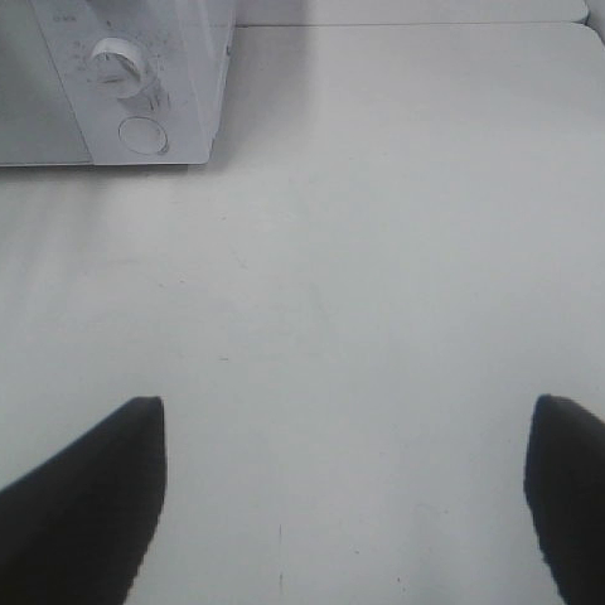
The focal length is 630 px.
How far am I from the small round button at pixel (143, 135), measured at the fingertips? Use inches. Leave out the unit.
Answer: 16.8
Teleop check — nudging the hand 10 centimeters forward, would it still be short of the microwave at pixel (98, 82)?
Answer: Yes
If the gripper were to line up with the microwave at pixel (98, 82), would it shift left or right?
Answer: left
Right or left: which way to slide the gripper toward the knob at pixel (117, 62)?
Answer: left
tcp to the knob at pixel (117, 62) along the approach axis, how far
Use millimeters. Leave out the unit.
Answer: 347
